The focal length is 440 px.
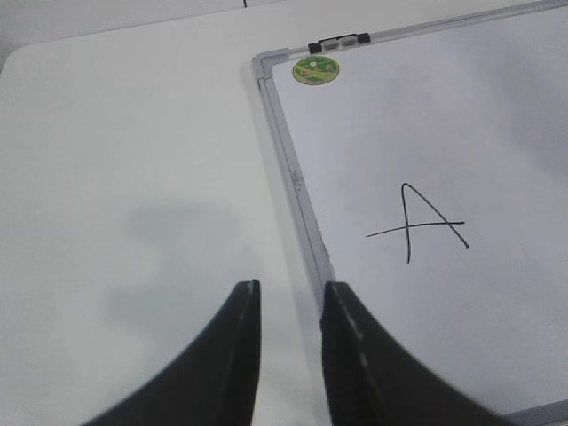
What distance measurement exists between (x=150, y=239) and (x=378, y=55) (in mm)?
354

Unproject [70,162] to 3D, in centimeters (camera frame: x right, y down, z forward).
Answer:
(-23.3, -3.9, 47.9)

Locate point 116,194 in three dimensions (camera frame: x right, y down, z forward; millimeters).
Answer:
(-169, -4, 443)

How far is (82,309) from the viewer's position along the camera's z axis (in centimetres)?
36.5

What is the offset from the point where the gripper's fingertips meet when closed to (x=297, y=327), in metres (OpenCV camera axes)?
(0.008, 0.065, 0.218)

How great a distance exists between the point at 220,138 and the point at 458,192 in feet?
0.822

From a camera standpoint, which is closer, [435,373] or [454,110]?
[435,373]

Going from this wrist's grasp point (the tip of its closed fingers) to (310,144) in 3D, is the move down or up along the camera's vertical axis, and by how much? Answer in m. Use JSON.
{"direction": "up", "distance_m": 0.093}

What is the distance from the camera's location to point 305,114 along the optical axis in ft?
1.610

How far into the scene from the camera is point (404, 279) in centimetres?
35.4

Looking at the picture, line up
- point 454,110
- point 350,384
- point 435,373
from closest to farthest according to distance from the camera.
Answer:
point 350,384 → point 435,373 → point 454,110

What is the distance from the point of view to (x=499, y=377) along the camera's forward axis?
301 millimetres

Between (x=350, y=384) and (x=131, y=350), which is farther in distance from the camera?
(x=131, y=350)

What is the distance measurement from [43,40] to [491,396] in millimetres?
710

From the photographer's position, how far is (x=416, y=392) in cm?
7.0

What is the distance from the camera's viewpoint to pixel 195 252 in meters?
0.391

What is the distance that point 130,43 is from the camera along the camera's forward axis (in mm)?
622

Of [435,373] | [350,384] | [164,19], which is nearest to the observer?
[350,384]

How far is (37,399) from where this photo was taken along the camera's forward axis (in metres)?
0.322

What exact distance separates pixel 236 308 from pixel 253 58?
51.5cm

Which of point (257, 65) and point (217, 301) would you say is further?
point (257, 65)

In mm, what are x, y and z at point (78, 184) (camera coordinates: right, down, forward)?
(-214, -15, 458)

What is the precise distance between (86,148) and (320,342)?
33.9cm

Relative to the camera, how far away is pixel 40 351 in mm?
346

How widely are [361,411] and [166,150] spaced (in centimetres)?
43.7

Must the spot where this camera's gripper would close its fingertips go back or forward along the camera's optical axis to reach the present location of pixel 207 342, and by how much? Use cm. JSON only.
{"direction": "back", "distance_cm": 3.5}

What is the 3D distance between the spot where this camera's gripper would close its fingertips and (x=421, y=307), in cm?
24.5
